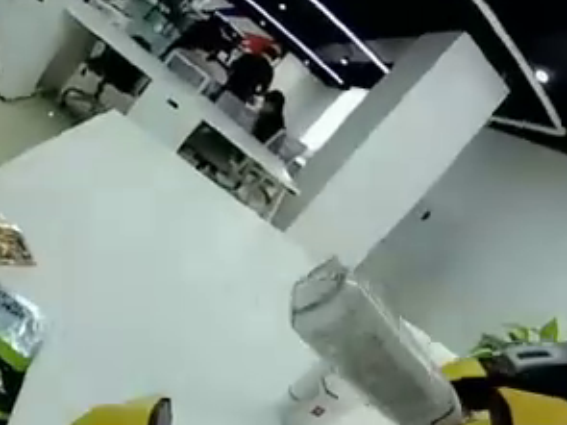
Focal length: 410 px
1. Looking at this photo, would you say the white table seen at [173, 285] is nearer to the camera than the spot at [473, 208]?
Yes.
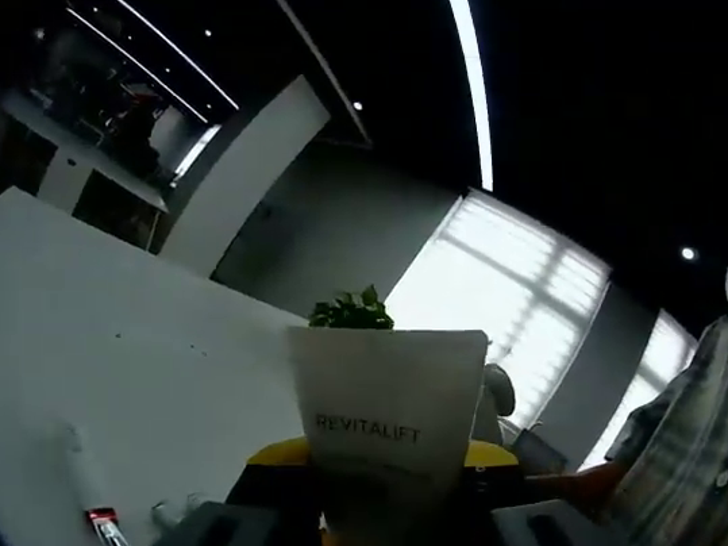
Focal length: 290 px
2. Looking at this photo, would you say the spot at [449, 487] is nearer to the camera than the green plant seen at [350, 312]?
Yes.
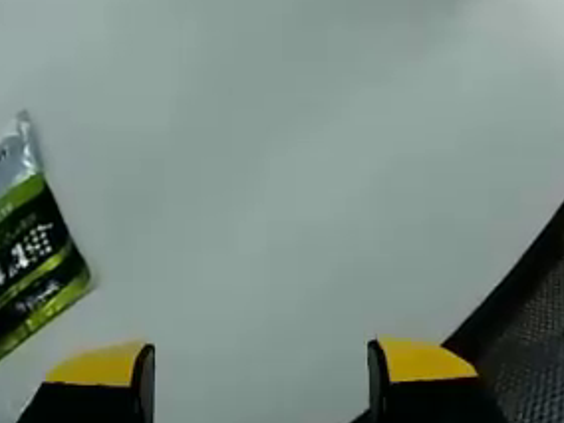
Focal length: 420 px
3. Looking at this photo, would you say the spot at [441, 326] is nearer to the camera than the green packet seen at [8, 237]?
Yes.
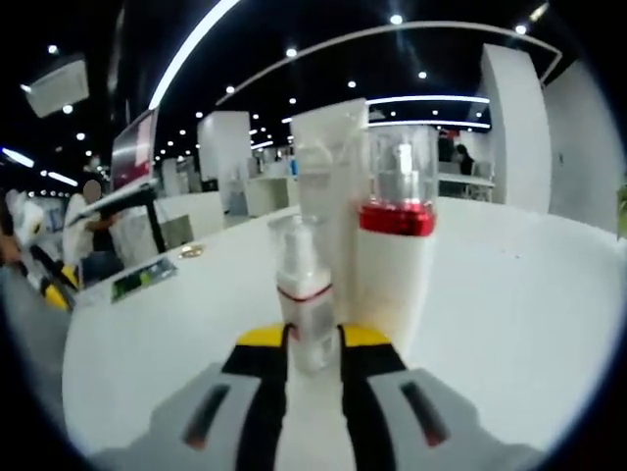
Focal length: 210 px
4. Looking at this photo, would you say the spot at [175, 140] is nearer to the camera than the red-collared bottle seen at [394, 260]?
No.
